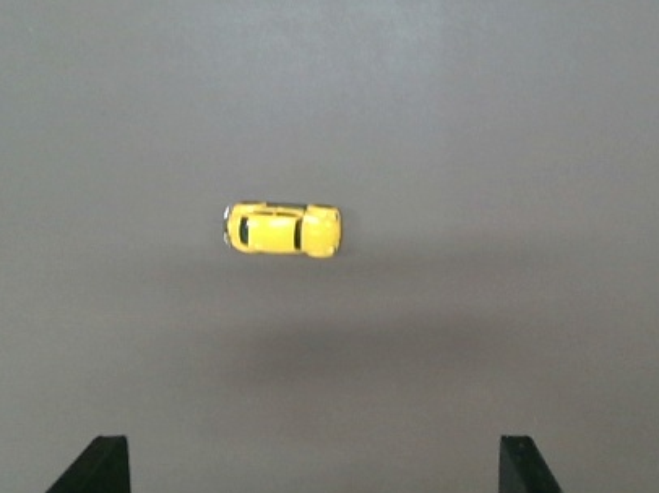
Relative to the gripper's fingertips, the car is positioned 78 millimetres to the left, 12 millimetres up and 409 millimetres forward.
